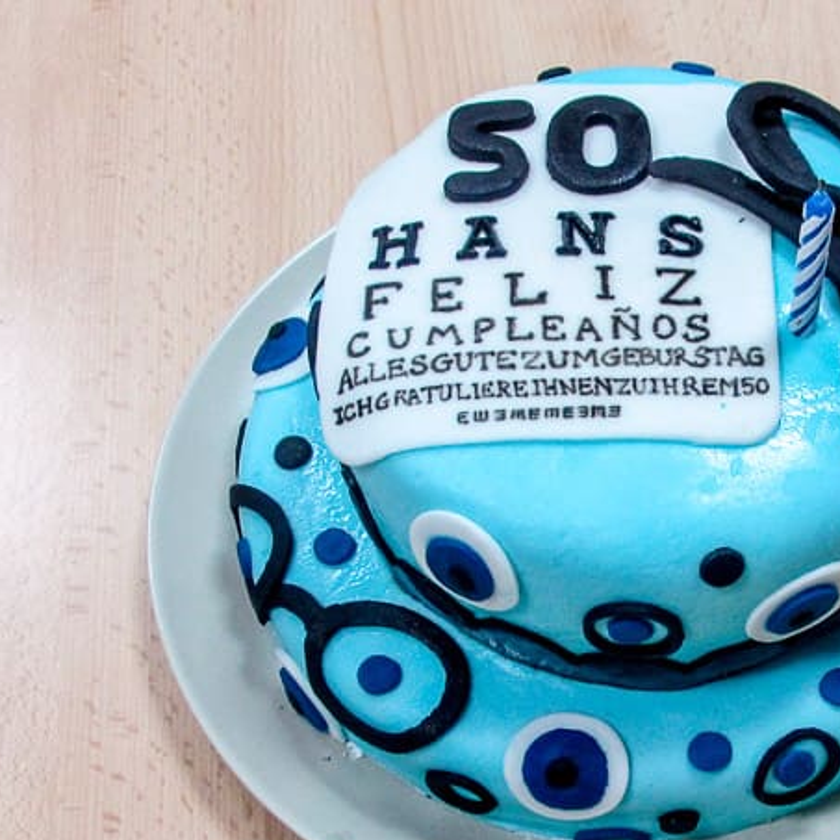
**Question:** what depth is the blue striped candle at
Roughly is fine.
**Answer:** 618 mm

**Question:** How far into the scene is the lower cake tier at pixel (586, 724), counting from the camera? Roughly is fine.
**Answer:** 681 mm

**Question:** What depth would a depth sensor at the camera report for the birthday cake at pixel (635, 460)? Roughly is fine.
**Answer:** 629 mm

